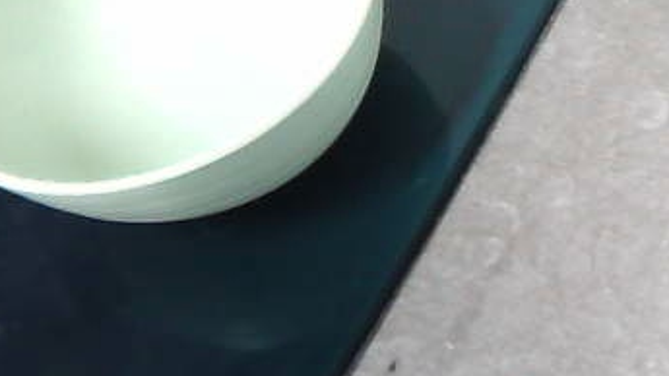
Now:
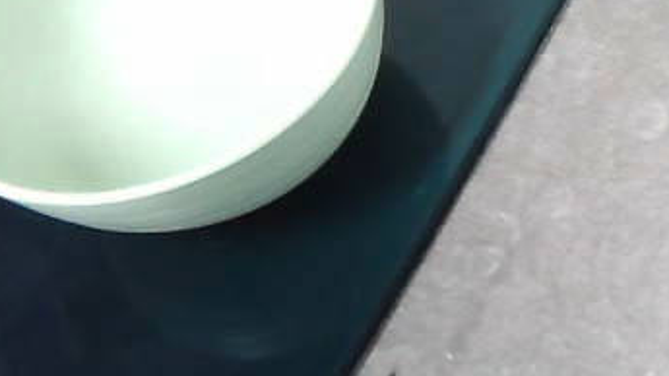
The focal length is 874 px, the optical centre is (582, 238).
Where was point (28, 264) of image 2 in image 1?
[27, 254]
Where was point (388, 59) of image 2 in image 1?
[388, 46]
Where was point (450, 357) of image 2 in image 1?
[451, 347]
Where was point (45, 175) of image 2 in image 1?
[44, 164]
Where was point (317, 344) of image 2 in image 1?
[316, 333]
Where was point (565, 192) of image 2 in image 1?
[565, 182]
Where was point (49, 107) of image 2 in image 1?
[47, 96]
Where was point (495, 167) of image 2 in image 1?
[495, 156]
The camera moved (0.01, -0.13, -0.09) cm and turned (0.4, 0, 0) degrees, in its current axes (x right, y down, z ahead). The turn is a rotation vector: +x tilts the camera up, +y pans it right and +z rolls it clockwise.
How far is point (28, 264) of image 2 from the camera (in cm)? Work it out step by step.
Match in image 1: (27, 254)
Lens distortion: small
Corrected for the turn = (27, 254) rotated by (-0.4, 0, 0) degrees = (27, 260)
Disparity in y = 260 − 264 = -4 px, too small to triangulate
Depth ≈ 27.9 cm
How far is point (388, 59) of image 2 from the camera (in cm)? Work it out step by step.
Match in image 1: (388, 46)
Lens distortion: small
Corrected for the turn = (388, 46) rotated by (-0.4, 0, 0) degrees = (388, 52)
Disparity in y = 52 − 59 = -7 px, too small to triangulate
Depth ≈ 30.7 cm
